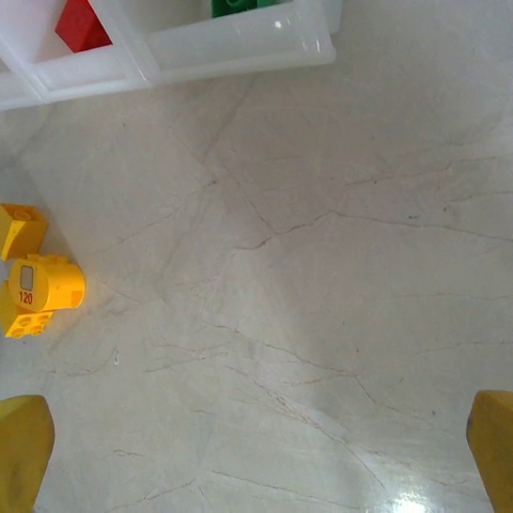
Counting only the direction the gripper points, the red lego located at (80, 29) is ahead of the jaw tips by 26.1 centimeters.
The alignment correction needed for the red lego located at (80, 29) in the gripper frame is 12.2 centimeters left and 8.7 centimeters up.
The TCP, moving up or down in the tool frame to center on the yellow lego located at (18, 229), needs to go 6.3 centimeters down.
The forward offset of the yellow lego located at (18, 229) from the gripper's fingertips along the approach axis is 26.3 centimeters.
